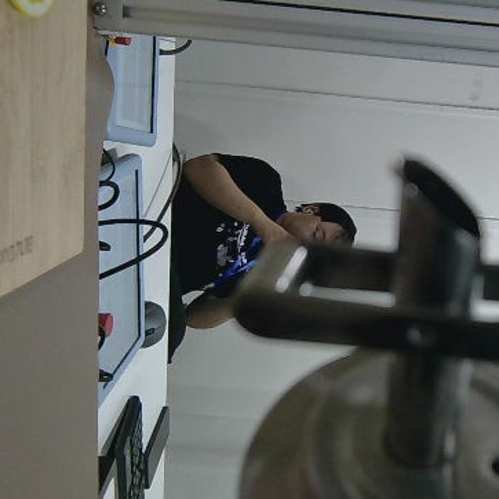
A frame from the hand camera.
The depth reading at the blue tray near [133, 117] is 86 cm.
